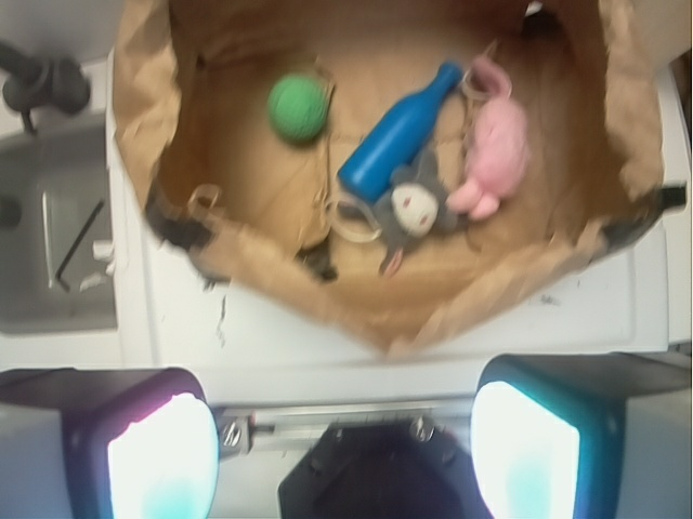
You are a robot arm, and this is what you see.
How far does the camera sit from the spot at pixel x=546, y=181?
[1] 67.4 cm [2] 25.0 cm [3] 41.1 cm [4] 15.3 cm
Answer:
2
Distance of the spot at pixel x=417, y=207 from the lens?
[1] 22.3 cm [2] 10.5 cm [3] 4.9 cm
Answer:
1
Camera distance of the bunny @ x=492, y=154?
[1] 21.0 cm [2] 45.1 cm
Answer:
1
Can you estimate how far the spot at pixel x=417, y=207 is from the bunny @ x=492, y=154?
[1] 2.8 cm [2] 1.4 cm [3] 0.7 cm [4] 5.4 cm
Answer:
4
